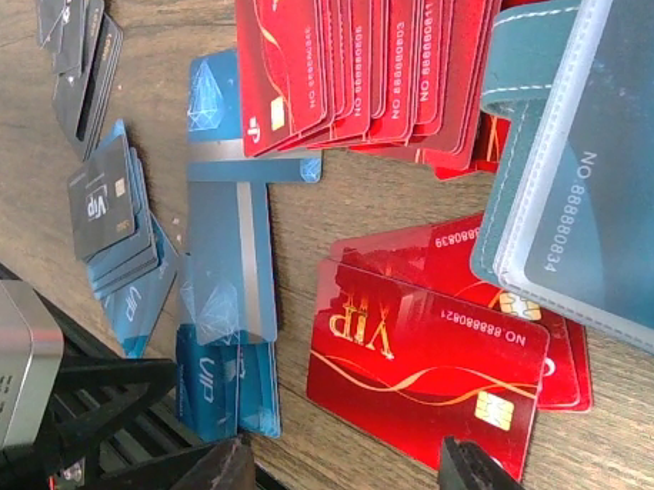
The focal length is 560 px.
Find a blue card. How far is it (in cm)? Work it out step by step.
Position in the image: (230, 212)
Endpoints: (225, 183), (236, 343)
Apparent size = sqrt((236 - 225)^2 + (343 - 183)^2) = 160 px
True size ≈ 6.8 cm
Distance = focal length * true size / apparent size = 560 * 6.8 / 160 = 23.8 cm
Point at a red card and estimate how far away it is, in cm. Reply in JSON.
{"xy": [420, 366], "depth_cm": 17.1}
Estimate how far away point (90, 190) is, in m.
0.328
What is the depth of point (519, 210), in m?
0.130
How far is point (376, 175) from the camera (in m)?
0.182
